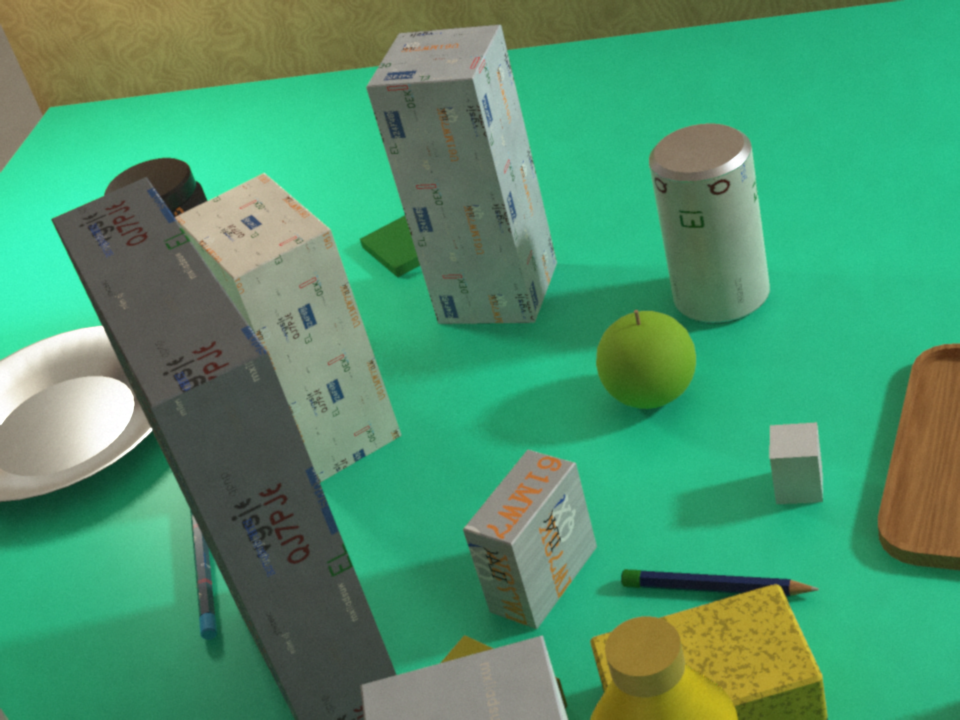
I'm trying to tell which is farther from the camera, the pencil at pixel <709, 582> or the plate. The farther one is the plate.
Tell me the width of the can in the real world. I'd say 6.5 centimetres.
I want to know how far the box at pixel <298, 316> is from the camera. The camera is 90.4 centimetres from the box at pixel <298, 316>.
